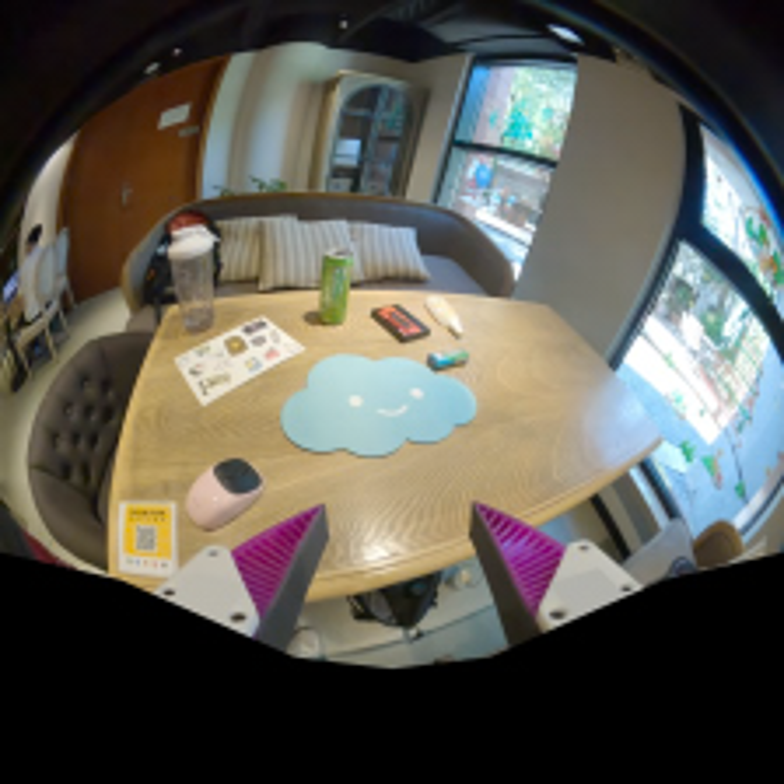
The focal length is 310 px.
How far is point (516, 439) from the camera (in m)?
0.47
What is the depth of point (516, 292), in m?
1.51
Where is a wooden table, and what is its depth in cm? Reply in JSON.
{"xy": [526, 439], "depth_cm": 47.6}
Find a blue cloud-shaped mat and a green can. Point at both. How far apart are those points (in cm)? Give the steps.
Blue cloud-shaped mat: pixel (376, 407), depth ≈ 46.7 cm
Green can: pixel (337, 288), depth ≈ 55.5 cm
Difference in the image plane ≈ 23.4 cm
Depth difference = 55.5 − 46.7 = 8.8 cm
Distance = √(difference in the image plane² + depth difference²) = √(23.4² + 8.8²) = 25.0 cm
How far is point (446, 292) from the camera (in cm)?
133.8
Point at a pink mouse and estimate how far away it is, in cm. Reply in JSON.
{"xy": [225, 495], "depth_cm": 29.1}
